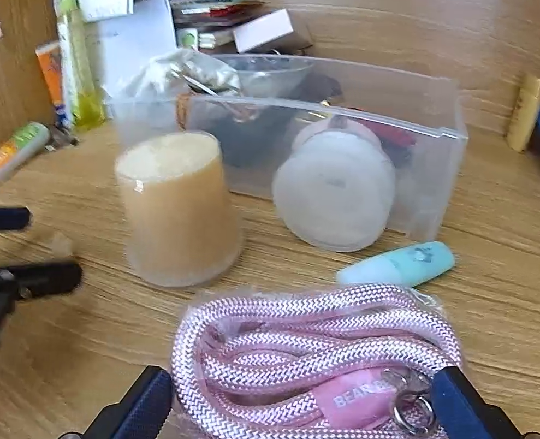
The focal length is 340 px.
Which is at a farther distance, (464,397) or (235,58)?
(235,58)

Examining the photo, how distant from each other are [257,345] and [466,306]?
11.8 cm

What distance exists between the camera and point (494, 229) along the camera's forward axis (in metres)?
0.21

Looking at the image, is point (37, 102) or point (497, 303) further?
point (37, 102)

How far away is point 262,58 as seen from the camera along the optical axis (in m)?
0.33

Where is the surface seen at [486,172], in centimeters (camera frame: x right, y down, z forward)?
(20.8, -5.5, 28.0)

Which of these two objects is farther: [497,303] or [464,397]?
[497,303]

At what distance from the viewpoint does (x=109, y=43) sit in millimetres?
365

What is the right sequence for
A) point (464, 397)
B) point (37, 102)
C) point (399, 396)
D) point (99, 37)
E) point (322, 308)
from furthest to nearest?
1. point (37, 102)
2. point (99, 37)
3. point (322, 308)
4. point (399, 396)
5. point (464, 397)

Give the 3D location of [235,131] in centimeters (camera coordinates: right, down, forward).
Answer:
(-2.2, -5.6, 20.8)

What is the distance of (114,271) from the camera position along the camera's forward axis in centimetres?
18.8

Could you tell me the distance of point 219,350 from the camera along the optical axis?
11.2 centimetres

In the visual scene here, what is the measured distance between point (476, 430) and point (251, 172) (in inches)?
7.70

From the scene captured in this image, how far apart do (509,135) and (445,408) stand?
1.282ft

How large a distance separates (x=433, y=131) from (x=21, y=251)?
288 mm

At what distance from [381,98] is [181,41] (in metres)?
0.23

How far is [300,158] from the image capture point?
171mm

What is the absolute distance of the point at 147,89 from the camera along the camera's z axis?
0.712ft

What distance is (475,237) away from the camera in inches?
7.96

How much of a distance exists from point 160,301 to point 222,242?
45 mm

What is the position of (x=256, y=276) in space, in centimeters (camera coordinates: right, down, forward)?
(-0.7, 3.0, 18.1)

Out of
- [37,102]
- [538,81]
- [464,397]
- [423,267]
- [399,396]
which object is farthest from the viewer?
[37,102]

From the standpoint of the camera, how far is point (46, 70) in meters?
0.38
